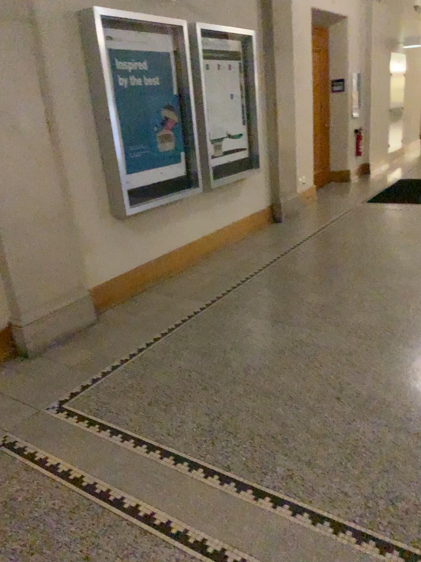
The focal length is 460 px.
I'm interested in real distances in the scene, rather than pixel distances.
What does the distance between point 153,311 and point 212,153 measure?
6.47 ft

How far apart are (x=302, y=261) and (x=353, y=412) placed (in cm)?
236

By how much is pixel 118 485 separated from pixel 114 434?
0.33m

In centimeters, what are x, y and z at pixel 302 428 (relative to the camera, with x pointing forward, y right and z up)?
(220, 44, -73)

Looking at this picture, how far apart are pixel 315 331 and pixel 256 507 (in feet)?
4.95

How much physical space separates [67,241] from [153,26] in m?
1.96

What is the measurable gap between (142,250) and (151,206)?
405 mm

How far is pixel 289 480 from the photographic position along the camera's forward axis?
6.22 feet

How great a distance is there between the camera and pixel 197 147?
4500 millimetres

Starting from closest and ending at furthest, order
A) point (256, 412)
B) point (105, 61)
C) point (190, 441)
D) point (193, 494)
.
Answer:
point (193, 494) < point (190, 441) < point (256, 412) < point (105, 61)

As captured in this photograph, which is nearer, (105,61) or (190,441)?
(190,441)

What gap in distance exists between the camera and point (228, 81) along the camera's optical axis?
16.3 ft

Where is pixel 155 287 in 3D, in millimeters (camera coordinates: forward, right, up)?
(4168, -483, -114)

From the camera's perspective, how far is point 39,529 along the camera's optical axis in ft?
5.85

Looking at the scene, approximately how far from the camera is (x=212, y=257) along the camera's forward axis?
16.1 ft

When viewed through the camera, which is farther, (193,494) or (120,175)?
(120,175)

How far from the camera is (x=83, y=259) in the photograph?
11.8ft

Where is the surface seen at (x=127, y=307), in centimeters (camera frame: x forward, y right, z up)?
(380, -67, -27)

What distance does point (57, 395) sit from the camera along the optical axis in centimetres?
265

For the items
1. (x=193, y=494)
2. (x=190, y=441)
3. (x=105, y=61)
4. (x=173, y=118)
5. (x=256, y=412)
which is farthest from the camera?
(x=173, y=118)

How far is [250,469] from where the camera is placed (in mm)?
1974

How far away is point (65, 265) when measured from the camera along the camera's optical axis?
3.36 meters
